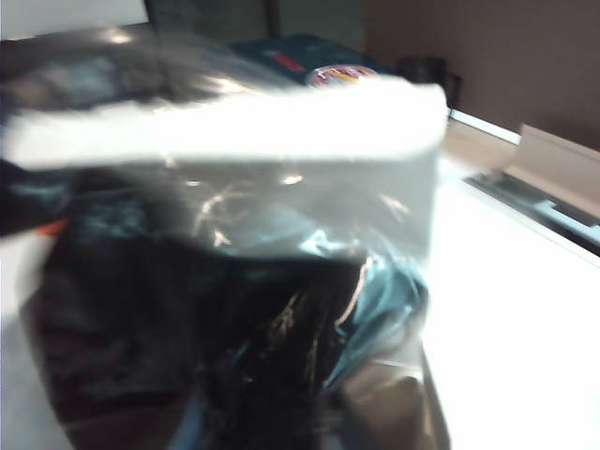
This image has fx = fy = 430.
Give the depth of point (479, 24) relative to the camera. Measure in cm. Format: JSON
Answer: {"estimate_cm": 60.4}
distance camera point (470, 241)
Measure in cm. Format: JSON
Answer: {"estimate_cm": 45.3}
What depth does the camera see point (6, 383) at in cm? Format: JSON
Answer: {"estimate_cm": 34.1}
Camera distance of point (543, 346) in cm? Format: JSON
Answer: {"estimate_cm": 33.8}
Distance of point (494, 227) from the lens in cm? Format: JSON
Answer: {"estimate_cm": 47.1}
From this vantage point, how far off is point (389, 45) in cm? Format: JSON
Answer: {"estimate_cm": 79.0}
I'd like the distance from the camera to point (528, 210). Measure in cm. Format: JSON
Answer: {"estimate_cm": 49.4}
